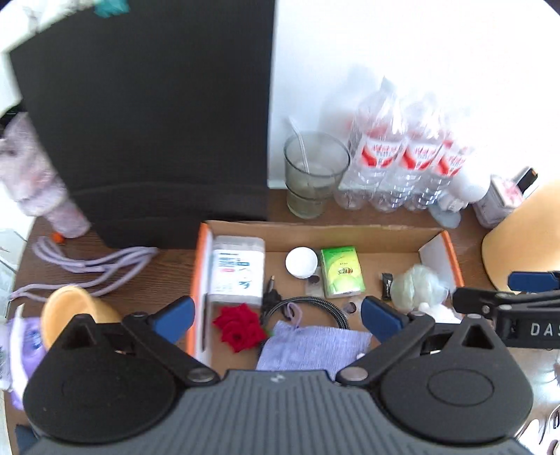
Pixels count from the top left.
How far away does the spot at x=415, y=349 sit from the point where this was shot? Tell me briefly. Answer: 7.0 cm.
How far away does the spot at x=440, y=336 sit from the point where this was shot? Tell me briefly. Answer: It's roughly 7.6 cm from the lens.
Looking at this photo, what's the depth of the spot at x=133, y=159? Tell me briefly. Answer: Roughly 22.4 cm from the viewpoint.
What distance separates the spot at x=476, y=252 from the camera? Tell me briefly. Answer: 39.3 cm or so.
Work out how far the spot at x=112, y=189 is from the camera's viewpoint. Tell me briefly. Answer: It's 25.6 cm away.
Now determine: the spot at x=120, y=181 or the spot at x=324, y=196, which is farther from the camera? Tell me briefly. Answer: The spot at x=324, y=196 is farther.
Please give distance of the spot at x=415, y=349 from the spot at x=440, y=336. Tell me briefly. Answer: About 1.6 cm, straight-line.
